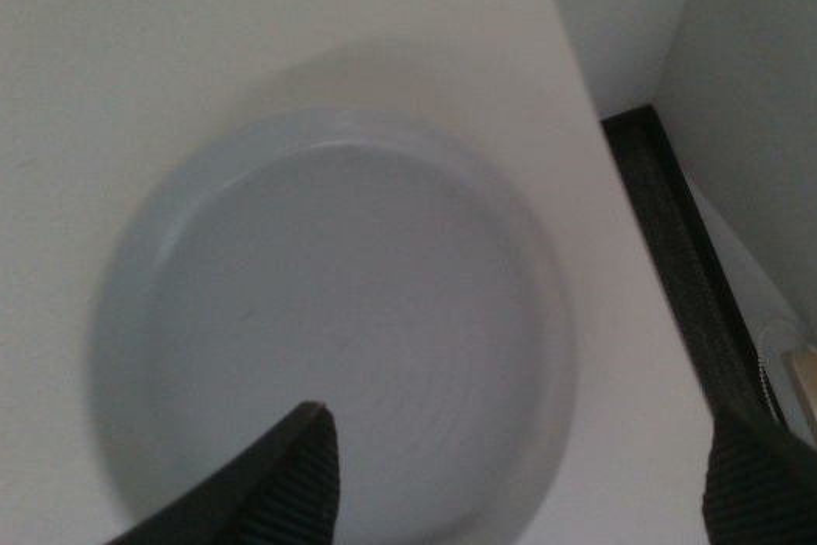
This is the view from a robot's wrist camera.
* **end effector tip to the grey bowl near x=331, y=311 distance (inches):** 6.8
